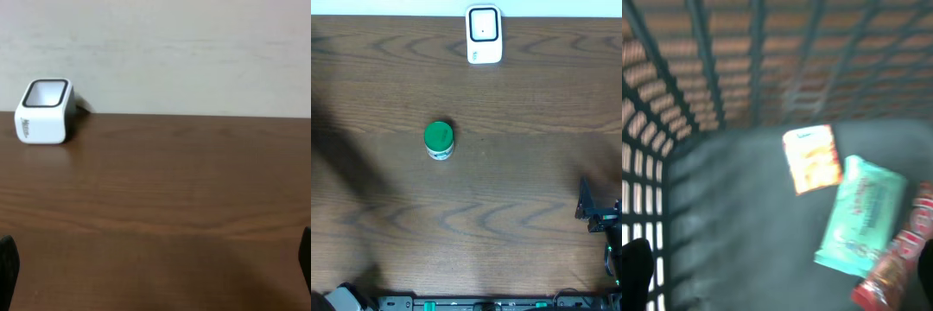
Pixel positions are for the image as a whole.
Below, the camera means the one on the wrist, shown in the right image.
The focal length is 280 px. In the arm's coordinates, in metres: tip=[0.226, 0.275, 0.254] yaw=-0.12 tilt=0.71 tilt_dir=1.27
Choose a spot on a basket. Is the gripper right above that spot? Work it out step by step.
Basket: pixel (729, 237)
Spot straight below the gripper: (751, 233)
Offset right in the image ~ -0.025 m
Offset up in the image ~ -0.005 m
Image right, in the arm's axes = (cos(yaw), sin(yaw)) = (cos(-0.12), sin(-0.12)) = (0.993, -0.120)
Image up, in the arm's axes = (-sin(yaw), cos(yaw)) = (0.120, 0.993)
Move = offset right * image right + offset up * image up = -0.025 * (0.993, -0.120) + (-0.005) * (0.120, 0.993) = (-0.025, -0.002) m
Goal = tip + move = (0.226, 0.275) + (-0.025, -0.002) = (0.201, 0.273) m
Length of the move = sqrt((-0.025)**2 + (-0.002)**2) = 0.025 m
Lined up (within 0.02 m)? 0.025 >= 0.02, so no
